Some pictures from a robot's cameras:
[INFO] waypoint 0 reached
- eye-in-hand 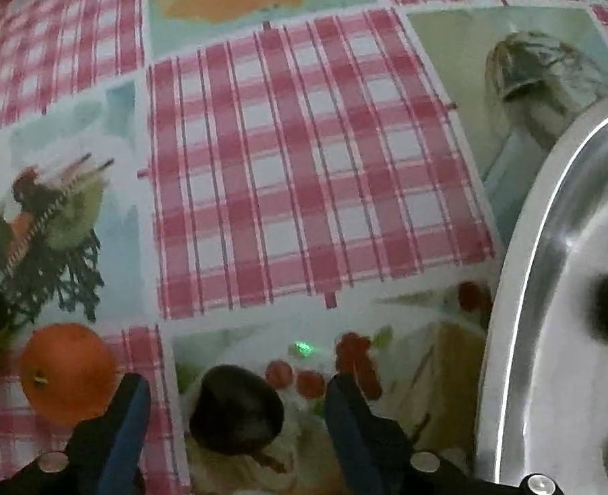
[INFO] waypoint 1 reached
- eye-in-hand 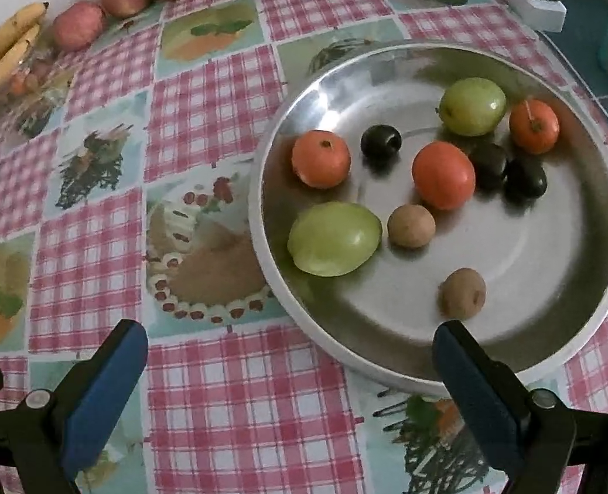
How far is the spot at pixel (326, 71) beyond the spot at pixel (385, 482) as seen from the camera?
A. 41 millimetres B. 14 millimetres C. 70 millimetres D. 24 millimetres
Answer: C. 70 millimetres
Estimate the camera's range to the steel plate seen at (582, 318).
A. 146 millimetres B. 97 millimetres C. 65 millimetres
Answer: A. 146 millimetres
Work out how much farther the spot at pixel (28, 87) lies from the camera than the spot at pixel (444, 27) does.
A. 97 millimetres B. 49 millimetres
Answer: A. 97 millimetres
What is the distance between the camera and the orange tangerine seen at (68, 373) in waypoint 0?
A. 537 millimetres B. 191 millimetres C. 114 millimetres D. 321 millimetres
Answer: C. 114 millimetres
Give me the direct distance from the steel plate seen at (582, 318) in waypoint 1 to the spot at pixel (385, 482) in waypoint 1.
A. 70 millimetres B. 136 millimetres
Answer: B. 136 millimetres
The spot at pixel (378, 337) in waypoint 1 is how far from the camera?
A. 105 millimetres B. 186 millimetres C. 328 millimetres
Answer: B. 186 millimetres
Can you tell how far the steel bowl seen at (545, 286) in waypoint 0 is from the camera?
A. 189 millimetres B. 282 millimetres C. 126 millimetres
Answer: C. 126 millimetres
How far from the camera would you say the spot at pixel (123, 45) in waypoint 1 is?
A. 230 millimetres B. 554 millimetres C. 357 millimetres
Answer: C. 357 millimetres
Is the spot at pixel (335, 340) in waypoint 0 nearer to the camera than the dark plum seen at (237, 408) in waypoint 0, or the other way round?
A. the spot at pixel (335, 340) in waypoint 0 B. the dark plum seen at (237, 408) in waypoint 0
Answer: B. the dark plum seen at (237, 408) in waypoint 0
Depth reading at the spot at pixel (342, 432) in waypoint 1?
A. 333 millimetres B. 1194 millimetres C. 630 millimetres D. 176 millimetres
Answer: D. 176 millimetres
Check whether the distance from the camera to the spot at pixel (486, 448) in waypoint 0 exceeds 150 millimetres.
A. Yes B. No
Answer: B. No
